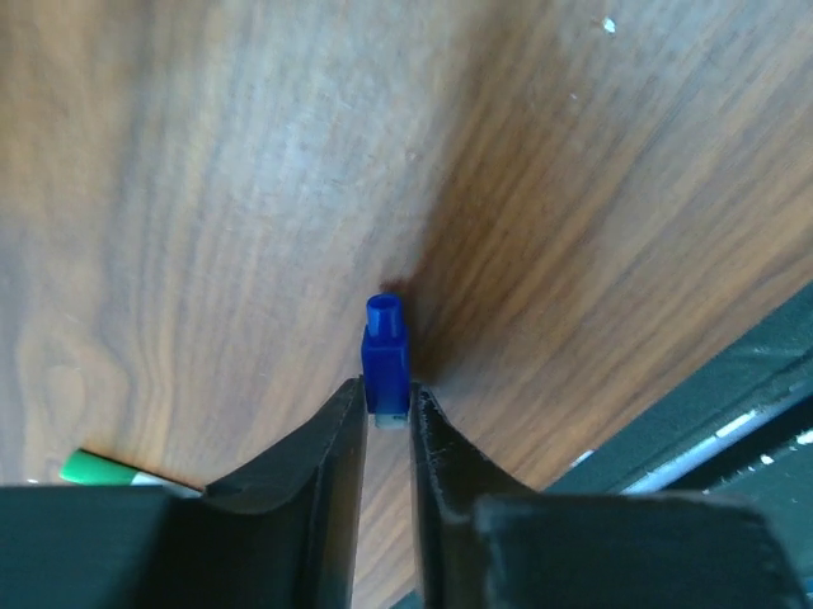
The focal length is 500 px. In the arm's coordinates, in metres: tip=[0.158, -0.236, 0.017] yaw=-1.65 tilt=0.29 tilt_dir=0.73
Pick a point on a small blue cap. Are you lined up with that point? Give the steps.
Small blue cap: at (385, 345)
Going straight down, the gripper lands at: (387, 390)
Offset right in the image ~ 0.002 m
Offset up in the image ~ 0.024 m
Image right, in the arm's axes = (cos(yaw), sin(yaw)) = (cos(-1.65), sin(-1.65)) = (-0.079, -0.997)
Image up, in the arm's axes = (-sin(yaw), cos(yaw)) = (0.997, -0.079)
Move = offset right * image right + offset up * image up = 0.002 * (-0.079, -0.997) + 0.024 * (0.997, -0.079) = (0.024, -0.004) m
New position = tip + move = (0.158, -0.236) + (0.024, -0.004) = (0.182, -0.240) m
Length of the move = sqrt(0.024**2 + (-0.004)**2) = 0.024 m
Lined up (within 0.02 m)? 0.024 >= 0.02, so no
